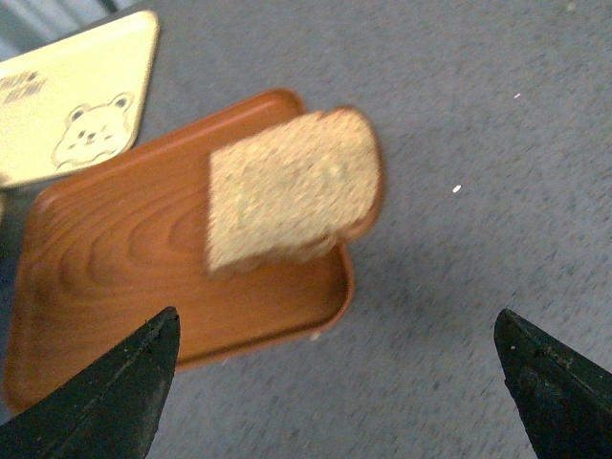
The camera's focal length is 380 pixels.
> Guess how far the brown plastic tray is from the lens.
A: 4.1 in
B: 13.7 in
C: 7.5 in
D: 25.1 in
B: 13.7 in
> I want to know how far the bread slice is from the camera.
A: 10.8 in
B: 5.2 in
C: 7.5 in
A: 10.8 in
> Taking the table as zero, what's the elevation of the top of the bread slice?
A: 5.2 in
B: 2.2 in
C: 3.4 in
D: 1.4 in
D: 1.4 in
